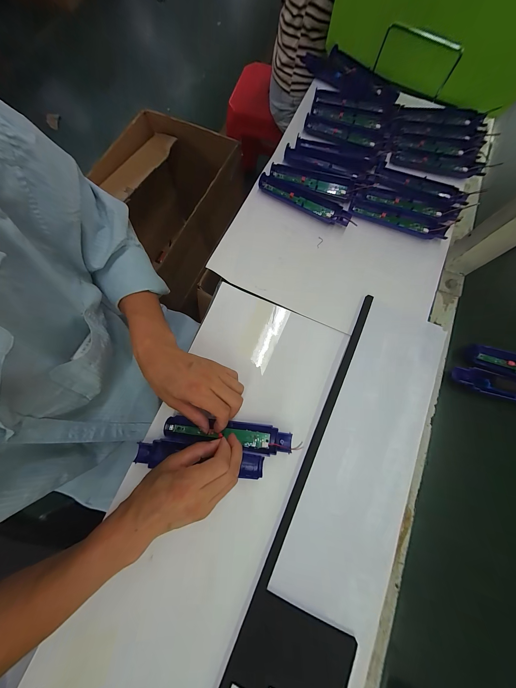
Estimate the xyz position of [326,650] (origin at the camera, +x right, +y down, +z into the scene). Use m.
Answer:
(0.082, 0.363, 0.268)

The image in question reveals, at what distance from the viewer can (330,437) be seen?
0.334 metres

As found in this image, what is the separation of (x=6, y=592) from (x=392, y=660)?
1.524ft

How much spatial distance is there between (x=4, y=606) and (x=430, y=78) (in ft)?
3.799

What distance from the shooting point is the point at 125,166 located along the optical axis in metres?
0.785

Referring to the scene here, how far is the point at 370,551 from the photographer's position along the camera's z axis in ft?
0.958

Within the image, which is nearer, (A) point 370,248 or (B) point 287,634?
(B) point 287,634

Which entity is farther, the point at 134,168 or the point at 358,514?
the point at 134,168

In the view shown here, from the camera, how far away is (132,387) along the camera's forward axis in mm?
405

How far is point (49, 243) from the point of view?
9.41 inches

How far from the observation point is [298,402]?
0.352 m

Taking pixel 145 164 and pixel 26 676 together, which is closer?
pixel 26 676

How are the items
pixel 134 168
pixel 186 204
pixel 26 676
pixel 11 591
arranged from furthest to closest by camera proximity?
pixel 186 204, pixel 134 168, pixel 26 676, pixel 11 591

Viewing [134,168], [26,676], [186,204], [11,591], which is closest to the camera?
[11,591]

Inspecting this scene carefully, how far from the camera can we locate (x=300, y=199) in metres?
0.411

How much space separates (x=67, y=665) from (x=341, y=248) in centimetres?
67.5

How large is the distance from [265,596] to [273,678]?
74 millimetres

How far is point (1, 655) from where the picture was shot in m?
0.216

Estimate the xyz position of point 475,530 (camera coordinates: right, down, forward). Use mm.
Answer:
(334, 286, 347)

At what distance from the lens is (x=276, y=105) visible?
0.779m

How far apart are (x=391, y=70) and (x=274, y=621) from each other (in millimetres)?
1053

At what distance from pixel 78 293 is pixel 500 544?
2.218ft

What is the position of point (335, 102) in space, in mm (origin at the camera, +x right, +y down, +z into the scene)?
(160, -498, 466)
